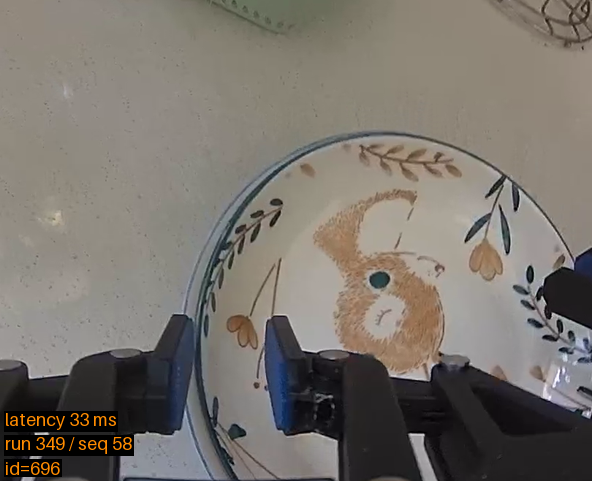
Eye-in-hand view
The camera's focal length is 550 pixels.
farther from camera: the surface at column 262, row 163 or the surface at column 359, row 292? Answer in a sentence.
My answer is the surface at column 262, row 163.

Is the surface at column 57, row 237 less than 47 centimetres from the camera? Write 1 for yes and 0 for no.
1

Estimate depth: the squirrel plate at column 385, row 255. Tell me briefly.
Depth: 24.0 centimetres.

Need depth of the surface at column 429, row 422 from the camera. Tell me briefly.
9.6 centimetres from the camera.

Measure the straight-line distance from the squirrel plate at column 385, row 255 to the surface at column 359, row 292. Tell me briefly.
2.2 centimetres

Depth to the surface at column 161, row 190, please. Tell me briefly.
Estimated at 24.9 centimetres.

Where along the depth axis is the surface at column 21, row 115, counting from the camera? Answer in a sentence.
The depth is 23.9 centimetres.

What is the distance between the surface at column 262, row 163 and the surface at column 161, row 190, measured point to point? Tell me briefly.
About 5.2 centimetres apart.

